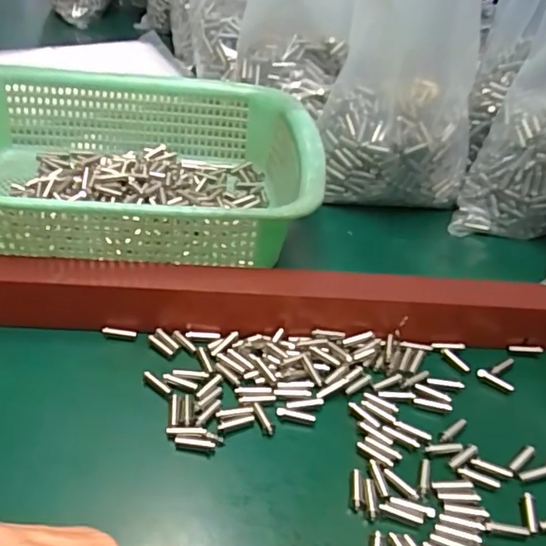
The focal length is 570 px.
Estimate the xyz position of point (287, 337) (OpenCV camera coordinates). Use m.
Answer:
(0.009, 0.042, 0.363)

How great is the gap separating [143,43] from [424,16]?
1.321 feet

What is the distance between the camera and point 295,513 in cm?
27.0

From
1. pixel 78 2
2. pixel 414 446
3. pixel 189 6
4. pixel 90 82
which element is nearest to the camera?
pixel 414 446

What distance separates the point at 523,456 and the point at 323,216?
0.882 feet

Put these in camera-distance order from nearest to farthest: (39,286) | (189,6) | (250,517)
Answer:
1. (250,517)
2. (39,286)
3. (189,6)

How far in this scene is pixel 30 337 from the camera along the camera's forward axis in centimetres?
35.6

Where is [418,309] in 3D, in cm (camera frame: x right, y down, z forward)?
(9.1, 2.3, 35.5)

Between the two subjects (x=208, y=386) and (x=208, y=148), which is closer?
(x=208, y=386)

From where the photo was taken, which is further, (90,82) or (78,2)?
(78,2)

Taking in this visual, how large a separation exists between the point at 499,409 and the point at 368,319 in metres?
0.093

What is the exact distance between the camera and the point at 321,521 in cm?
26.7

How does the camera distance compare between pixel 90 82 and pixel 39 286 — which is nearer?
pixel 39 286

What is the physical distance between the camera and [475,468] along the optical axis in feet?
0.958

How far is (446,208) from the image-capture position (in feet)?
1.665

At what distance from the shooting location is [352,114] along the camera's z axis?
0.471 metres

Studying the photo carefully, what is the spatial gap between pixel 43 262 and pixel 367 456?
0.224m

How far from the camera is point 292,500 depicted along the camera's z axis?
27.5cm

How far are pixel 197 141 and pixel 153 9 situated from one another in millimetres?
418

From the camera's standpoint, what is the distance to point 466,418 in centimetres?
32.1

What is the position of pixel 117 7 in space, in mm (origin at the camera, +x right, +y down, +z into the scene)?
(-251, -424, 940)

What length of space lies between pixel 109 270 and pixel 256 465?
0.153 meters

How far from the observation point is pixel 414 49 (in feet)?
1.561
